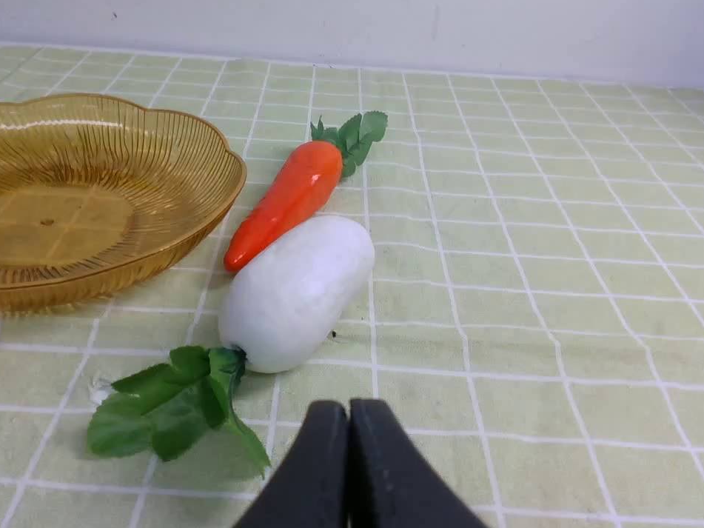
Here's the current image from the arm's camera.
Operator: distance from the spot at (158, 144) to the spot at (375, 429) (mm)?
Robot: It comes to 421 mm.
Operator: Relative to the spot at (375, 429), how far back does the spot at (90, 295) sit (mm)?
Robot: The gap is 242 mm.
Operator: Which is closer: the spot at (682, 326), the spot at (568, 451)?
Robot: The spot at (568, 451) is nearer the lens.
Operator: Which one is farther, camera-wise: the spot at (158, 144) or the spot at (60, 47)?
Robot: The spot at (60, 47) is farther.
